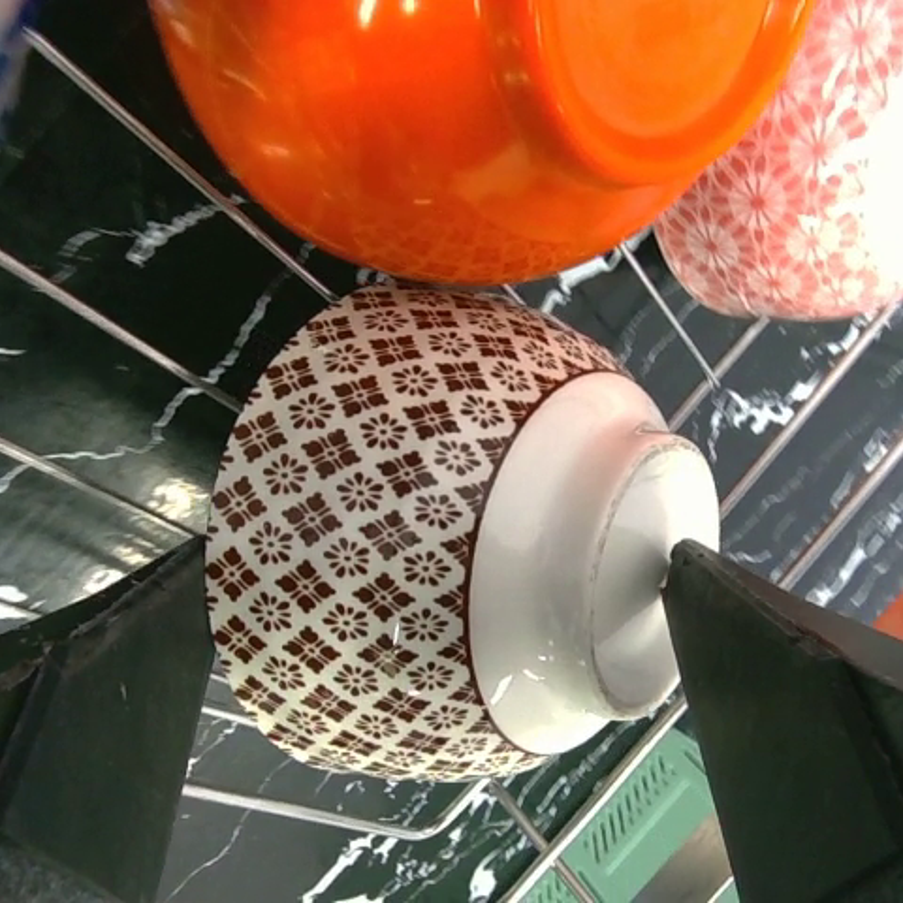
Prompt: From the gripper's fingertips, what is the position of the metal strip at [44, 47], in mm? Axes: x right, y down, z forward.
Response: (-73, -95, -16)

